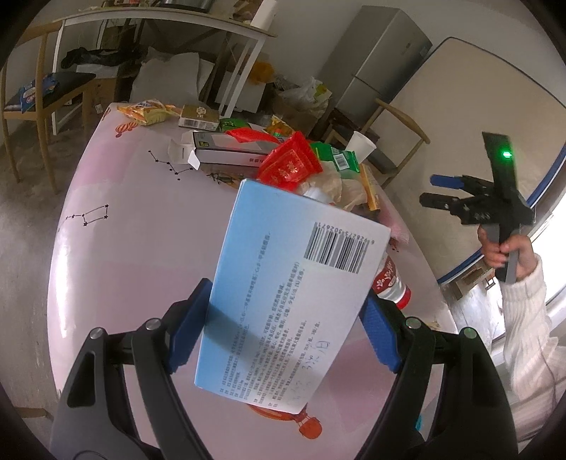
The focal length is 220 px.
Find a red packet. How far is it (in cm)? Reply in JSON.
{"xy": [290, 163], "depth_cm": 27.9}
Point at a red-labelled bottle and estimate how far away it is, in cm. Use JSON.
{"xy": [391, 283], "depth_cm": 22.7}
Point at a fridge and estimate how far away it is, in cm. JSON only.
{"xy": [382, 67], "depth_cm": 141.5}
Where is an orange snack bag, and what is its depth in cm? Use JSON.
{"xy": [148, 111], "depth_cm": 27.5}
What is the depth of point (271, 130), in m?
0.425
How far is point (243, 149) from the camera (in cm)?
27.1
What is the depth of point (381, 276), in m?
0.224
